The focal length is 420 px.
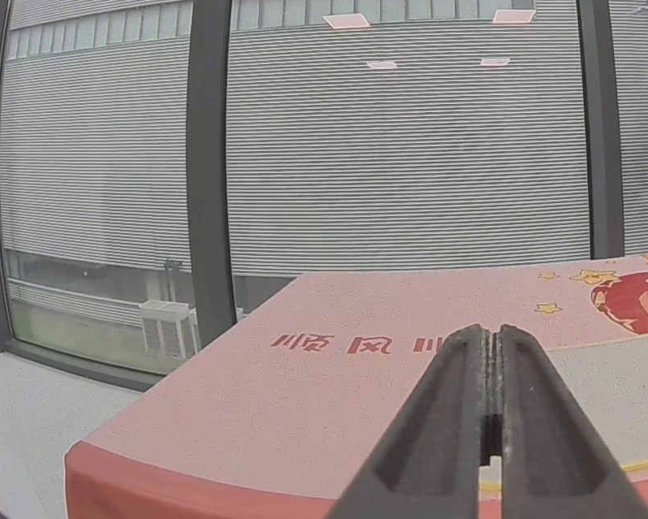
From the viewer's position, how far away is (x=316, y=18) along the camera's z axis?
1.448 metres

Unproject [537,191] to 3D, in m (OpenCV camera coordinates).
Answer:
(0.744, -0.215, 1.368)

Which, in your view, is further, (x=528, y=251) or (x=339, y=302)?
(x=528, y=251)

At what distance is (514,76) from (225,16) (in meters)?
1.135

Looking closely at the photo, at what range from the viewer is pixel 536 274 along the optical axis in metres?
0.702

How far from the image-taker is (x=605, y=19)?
105.1cm

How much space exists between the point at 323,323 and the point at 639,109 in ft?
4.393

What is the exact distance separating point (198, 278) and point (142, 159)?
0.551m

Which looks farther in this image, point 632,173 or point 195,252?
point 195,252

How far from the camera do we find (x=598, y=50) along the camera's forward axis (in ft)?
3.574

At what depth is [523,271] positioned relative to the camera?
2.389 feet

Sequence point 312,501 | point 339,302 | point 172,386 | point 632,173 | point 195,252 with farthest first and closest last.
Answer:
point 195,252 > point 632,173 > point 339,302 > point 172,386 > point 312,501

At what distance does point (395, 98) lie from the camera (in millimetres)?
1436

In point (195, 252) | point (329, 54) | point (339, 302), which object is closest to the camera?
point (339, 302)

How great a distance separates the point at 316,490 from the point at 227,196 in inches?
58.48

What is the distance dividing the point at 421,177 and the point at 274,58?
71.8 centimetres

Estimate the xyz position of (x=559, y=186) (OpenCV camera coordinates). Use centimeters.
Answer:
(82.0, -22.8, 134.1)

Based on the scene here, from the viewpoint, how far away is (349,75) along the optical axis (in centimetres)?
146.2

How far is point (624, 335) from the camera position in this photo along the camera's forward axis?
42.2 centimetres

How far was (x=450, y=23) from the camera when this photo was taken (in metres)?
1.315

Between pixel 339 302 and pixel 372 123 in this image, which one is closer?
pixel 339 302

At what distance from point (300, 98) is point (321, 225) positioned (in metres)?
0.471

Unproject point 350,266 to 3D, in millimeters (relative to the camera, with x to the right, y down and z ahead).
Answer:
(95, 28, 1613)
